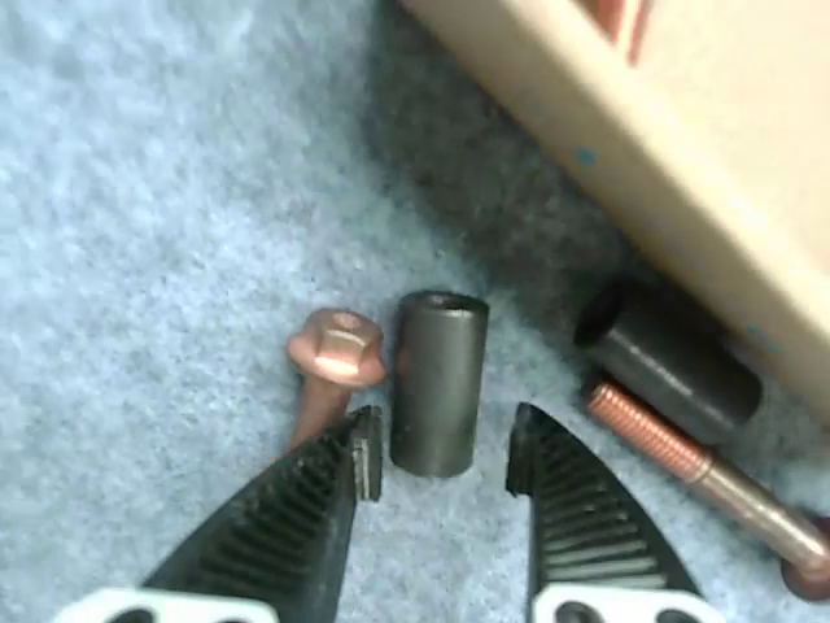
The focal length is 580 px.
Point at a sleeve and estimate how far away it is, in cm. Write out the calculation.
Location: (438, 370)
Opposite edges: (391, 380), (480, 388)
Apparent size = sqrt((480 - 391)**2 + (388 - 380)**2) = 89 px
True size ~ 1.8 cm
Depth = focal length * true size / apparent size = 580 * 1.8 / 89 = 11.7 cm
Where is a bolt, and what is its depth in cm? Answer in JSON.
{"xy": [333, 353], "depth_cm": 11.0}
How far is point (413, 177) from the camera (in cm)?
11.5
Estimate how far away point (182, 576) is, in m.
0.08
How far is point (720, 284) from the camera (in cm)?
9.1
